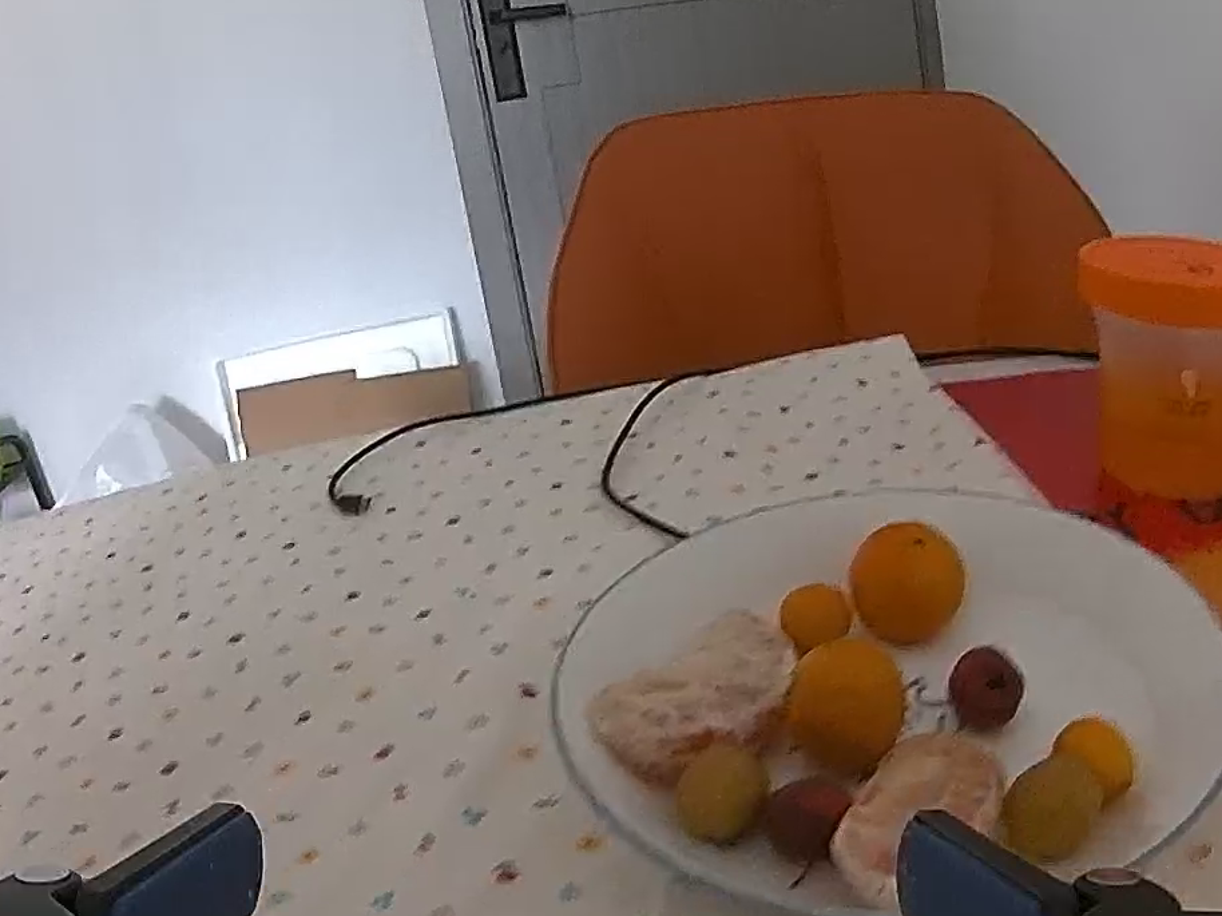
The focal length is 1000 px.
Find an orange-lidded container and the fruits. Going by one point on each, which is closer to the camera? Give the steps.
Orange-lidded container: at (1182, 363), depth: about 35.9 cm
Fruits: at (841, 704), depth: about 26.4 cm
Depths: 26.4 < 35.9
Answer: fruits
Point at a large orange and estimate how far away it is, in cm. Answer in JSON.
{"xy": [908, 583], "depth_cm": 31.3}
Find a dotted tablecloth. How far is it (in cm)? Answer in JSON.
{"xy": [280, 657], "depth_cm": 39.7}
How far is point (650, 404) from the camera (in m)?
0.577
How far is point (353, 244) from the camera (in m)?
1.666
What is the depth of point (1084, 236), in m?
0.663
